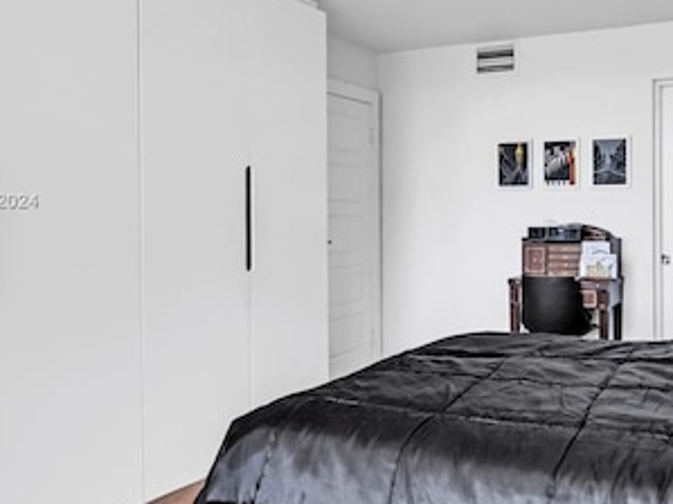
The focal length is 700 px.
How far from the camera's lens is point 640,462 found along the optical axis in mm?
1299

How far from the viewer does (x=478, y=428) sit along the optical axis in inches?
61.0

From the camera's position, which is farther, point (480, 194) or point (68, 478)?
point (480, 194)

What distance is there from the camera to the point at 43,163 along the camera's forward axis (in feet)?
9.11

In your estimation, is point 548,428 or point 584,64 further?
point 584,64

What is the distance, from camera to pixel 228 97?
3.49 m

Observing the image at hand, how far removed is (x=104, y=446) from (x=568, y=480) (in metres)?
2.17

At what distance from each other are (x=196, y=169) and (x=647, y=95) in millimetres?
2882

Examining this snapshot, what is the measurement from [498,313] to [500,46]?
1957 millimetres

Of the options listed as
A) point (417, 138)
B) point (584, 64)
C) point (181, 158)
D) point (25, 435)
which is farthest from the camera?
point (417, 138)

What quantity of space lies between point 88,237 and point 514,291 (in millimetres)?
2692

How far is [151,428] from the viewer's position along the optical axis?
10.5ft

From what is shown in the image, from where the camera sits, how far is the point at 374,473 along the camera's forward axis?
1.56 metres

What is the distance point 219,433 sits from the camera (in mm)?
3537

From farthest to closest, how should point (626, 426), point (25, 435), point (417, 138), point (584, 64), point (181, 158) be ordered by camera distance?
point (417, 138)
point (584, 64)
point (181, 158)
point (25, 435)
point (626, 426)

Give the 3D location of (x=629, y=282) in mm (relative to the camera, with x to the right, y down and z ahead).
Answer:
(1968, 211, 4419)

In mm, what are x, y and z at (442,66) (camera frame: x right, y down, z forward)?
(813, -1413, 5146)

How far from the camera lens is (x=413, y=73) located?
17.4 feet

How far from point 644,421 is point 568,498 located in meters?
0.31

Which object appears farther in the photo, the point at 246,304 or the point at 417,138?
the point at 417,138

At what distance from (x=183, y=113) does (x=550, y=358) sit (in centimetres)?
199

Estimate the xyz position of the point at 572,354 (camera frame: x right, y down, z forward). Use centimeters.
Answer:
(78, 34, 221)

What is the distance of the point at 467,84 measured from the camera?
16.5 feet
